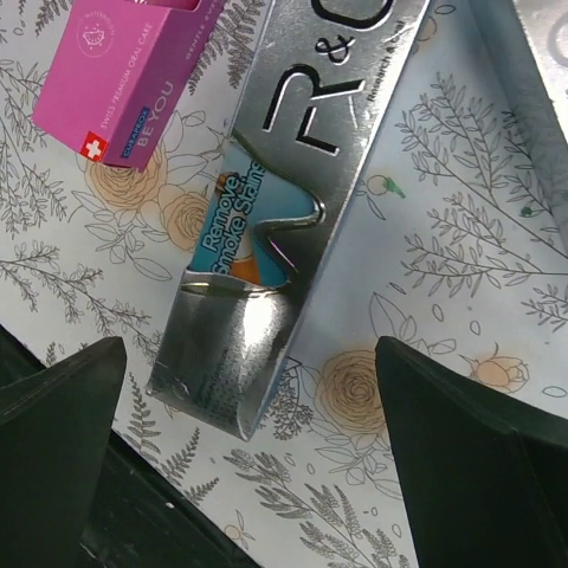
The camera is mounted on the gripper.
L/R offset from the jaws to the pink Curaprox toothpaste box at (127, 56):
left 1.8 in
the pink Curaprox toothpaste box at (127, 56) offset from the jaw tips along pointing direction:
3.6 in
